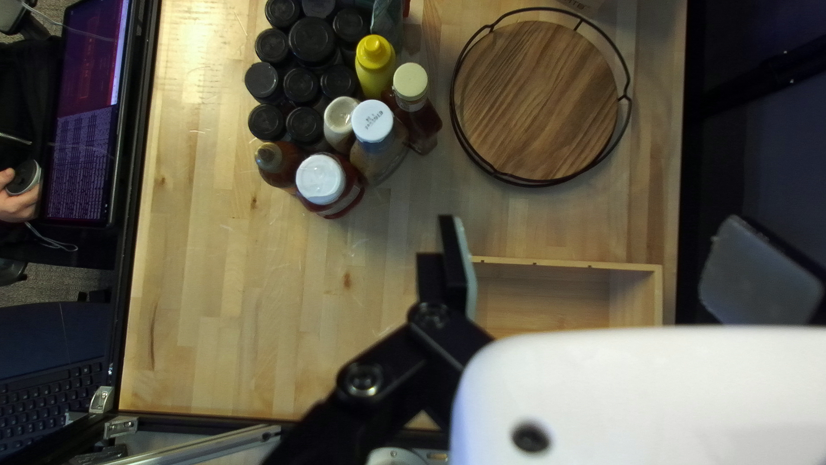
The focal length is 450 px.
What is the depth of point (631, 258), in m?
0.636
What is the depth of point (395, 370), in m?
0.106
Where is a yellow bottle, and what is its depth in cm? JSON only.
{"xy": [374, 51], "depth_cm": 49.9}
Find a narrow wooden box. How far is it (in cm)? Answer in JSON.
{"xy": [540, 294], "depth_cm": 62.7}
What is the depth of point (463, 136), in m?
0.620
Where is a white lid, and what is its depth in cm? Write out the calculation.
Position in the image: (319, 176)
Endpoints: (302, 161), (338, 197)
Apparent size = sqrt((338 - 302)^2 + (197 - 161)^2) = 51 px
Physical size ≈ 5.5 cm
Depth = focal length * physical size / apparent size = 450 * 5.5 / 51 = 48.5 cm
